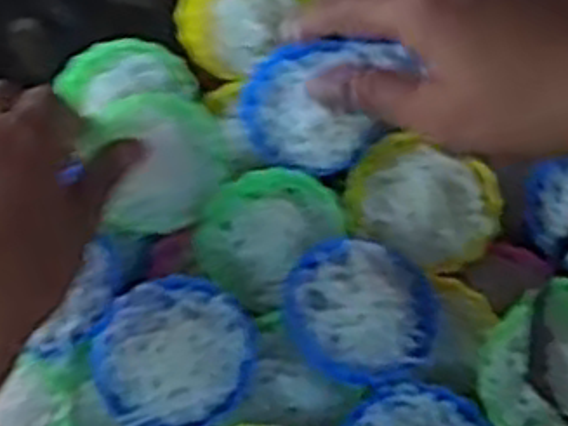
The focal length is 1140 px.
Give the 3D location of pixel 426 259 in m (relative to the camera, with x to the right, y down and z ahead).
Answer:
(0.059, 0.019, 0.467)

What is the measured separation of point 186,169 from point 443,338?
127mm

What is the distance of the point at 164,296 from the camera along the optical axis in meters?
0.447

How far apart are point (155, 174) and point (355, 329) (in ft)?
0.356

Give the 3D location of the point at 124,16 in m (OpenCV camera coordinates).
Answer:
(-0.079, -0.097, 0.563)

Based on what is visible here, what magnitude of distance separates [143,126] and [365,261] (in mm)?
111

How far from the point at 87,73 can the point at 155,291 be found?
0.127 m

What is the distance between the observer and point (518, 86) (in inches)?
14.91

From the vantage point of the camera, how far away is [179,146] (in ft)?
1.556

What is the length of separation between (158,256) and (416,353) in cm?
12.8

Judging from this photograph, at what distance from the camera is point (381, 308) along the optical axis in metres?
0.430

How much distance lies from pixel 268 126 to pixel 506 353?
0.143 m

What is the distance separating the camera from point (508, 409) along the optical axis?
420 millimetres

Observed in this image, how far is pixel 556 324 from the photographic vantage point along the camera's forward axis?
422mm

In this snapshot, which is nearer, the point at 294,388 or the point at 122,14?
the point at 294,388

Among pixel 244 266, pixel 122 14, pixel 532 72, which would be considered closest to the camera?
pixel 532 72

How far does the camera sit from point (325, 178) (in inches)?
18.97

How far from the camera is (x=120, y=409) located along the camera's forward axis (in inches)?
17.03

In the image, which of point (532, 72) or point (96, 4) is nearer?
point (532, 72)

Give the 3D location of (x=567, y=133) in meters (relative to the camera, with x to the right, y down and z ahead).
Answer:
(0.095, -0.027, 0.377)

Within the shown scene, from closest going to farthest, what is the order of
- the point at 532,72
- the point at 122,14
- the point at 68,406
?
the point at 532,72
the point at 68,406
the point at 122,14

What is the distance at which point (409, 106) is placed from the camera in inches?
16.06

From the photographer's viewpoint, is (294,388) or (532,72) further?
(294,388)
